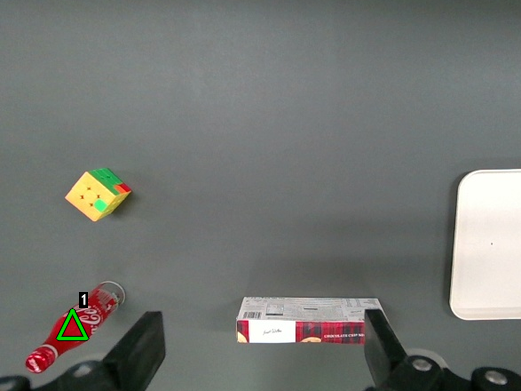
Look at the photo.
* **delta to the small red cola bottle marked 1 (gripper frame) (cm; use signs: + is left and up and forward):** 28.8, -17.2, 29.5
